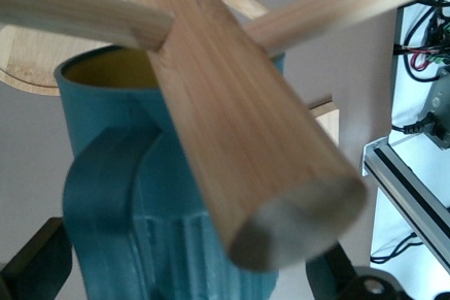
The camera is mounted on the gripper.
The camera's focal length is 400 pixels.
Query: Relative to the gripper, how far over to the left or right is the teal cup at column 159, row 271 (centimetres)? Return JSON. Count right as positive.
Result: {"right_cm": -0.6}
